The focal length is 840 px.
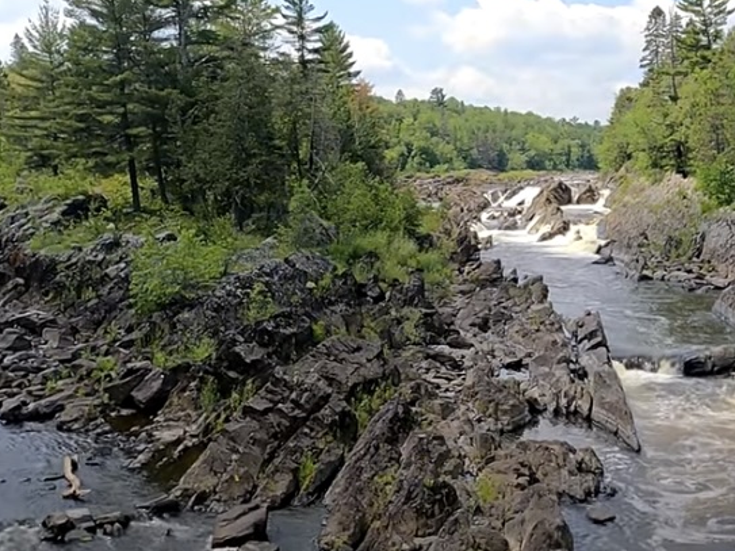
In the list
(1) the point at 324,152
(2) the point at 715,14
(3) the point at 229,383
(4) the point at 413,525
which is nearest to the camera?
(4) the point at 413,525

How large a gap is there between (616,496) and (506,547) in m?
5.15

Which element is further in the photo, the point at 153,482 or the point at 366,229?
the point at 366,229

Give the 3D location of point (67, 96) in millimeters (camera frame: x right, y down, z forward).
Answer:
(-16861, -10057, 48265)

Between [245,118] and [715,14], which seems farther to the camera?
[715,14]

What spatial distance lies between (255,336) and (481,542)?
12512 mm

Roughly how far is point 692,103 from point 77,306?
49.3m

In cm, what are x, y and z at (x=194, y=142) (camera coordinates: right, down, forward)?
(-849, -653, 4187)

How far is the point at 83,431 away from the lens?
24.4 m

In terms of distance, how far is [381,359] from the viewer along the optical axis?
25107mm

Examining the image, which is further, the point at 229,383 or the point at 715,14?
the point at 715,14

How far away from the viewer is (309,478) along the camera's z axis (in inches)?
776

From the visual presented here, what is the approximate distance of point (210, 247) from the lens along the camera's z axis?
115 feet

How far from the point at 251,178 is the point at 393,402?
22.3m

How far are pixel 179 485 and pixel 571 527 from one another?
8984 millimetres

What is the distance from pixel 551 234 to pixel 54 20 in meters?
43.9

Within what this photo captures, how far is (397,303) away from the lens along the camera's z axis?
35312mm

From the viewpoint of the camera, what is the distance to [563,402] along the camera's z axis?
25844 mm

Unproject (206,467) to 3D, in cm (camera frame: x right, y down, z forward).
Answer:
(-376, 450, 2002)

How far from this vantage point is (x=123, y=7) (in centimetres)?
4360

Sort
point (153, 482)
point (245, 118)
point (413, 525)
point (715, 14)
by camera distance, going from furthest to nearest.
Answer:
point (715, 14), point (245, 118), point (153, 482), point (413, 525)

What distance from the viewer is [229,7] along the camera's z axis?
47.7 m

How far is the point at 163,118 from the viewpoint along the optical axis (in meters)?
43.5
